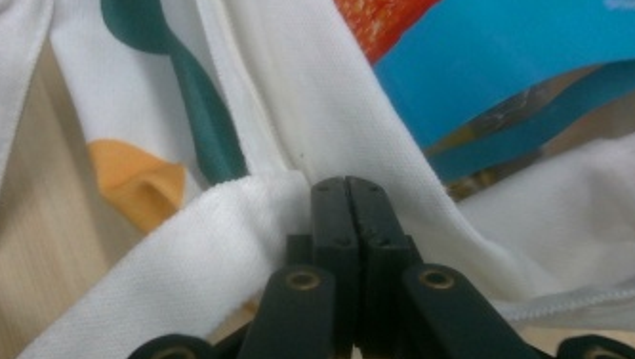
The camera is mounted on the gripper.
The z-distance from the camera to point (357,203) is 0.091 meters.
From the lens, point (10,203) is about 0.160 meters away.
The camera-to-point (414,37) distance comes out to 0.115 meters.
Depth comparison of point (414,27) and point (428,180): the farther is point (414,27).
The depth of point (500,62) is 0.106 meters.
